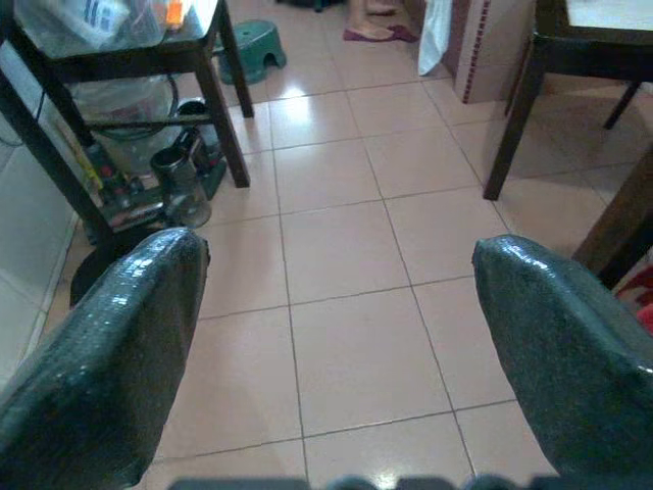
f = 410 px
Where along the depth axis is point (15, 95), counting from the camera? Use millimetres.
Approximately 666 mm.
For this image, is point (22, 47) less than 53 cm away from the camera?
nope
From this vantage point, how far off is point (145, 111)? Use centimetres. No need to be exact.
107 cm.
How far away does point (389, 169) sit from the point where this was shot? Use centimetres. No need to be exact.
Depth: 117 cm.
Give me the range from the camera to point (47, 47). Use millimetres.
Roughly 834 mm from the viewpoint.
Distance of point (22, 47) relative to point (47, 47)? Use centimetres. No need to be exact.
My estimate is 4 cm.
